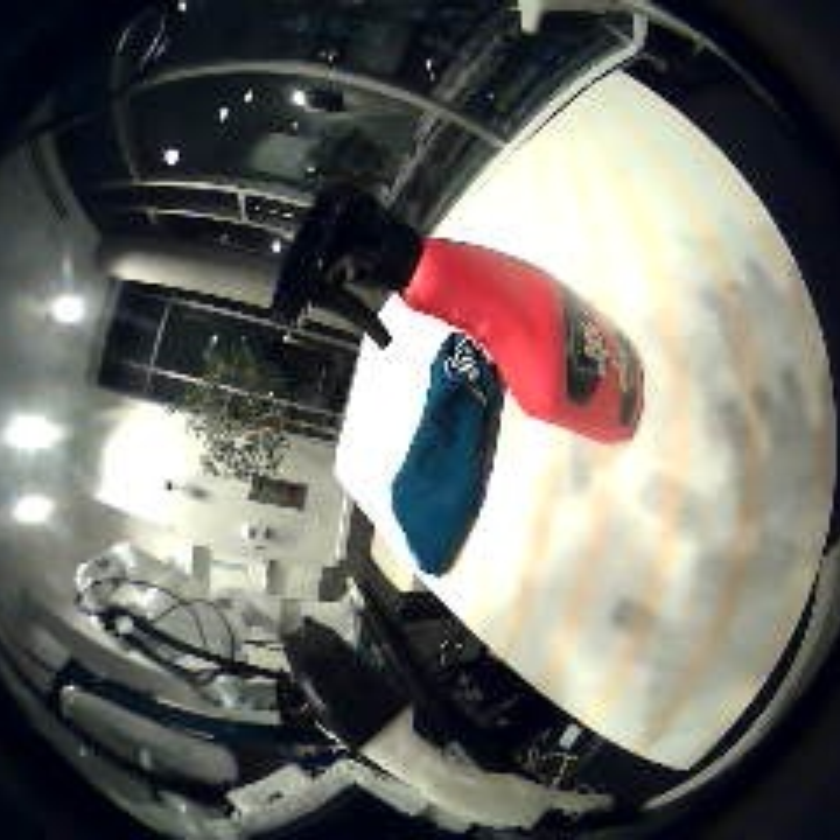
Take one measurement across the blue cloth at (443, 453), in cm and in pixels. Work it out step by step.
Actual size ≈ 10.9 cm
Edges: (412, 443), (488, 469)
Size in the image = √((488 − 412)² + (469 − 443)²) = 80 px
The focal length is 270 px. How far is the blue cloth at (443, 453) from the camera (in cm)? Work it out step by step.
Depth = focal length × actual size ÷ size in the image = 270 × 10.9 ÷ 80 = 36.8 cm
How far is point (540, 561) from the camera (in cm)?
23.8
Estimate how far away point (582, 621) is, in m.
0.17
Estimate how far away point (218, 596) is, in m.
0.40
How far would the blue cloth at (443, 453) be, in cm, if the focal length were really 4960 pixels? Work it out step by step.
Depth = focal length × actual size ÷ size in the image = 4960 × 10.9 ÷ 80 = 675.8 cm
